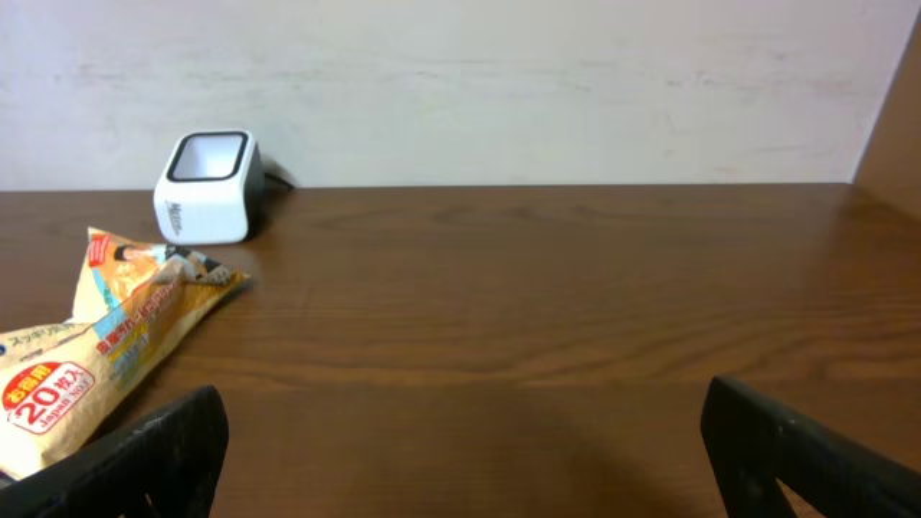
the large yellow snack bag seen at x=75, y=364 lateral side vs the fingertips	left
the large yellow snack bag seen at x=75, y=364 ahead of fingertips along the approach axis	14 centimetres
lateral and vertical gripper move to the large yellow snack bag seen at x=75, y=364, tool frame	22 centimetres left, then 9 centimetres down
